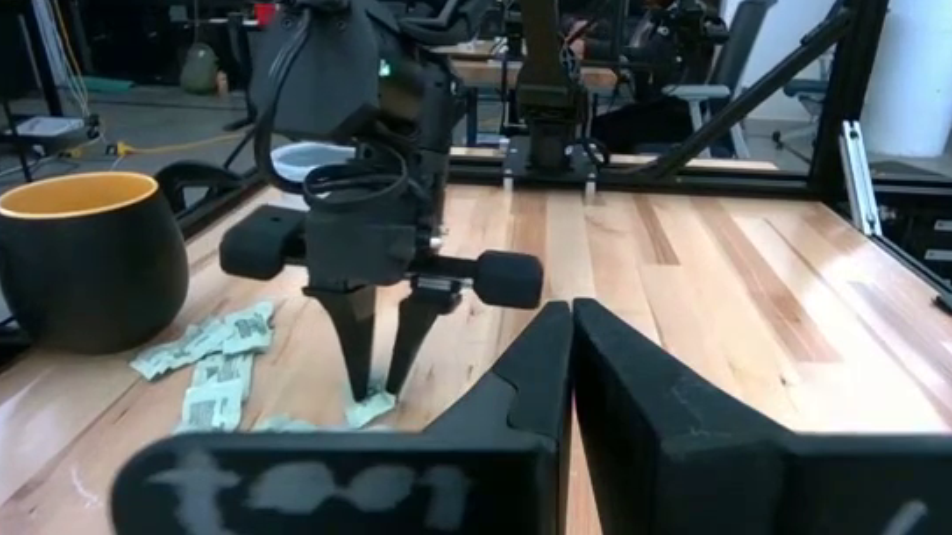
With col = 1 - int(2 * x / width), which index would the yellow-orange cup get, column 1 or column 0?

Column 1.

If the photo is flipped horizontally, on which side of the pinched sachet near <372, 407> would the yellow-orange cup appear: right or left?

Right.

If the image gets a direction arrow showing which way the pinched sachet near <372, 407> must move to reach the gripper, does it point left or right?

Right.

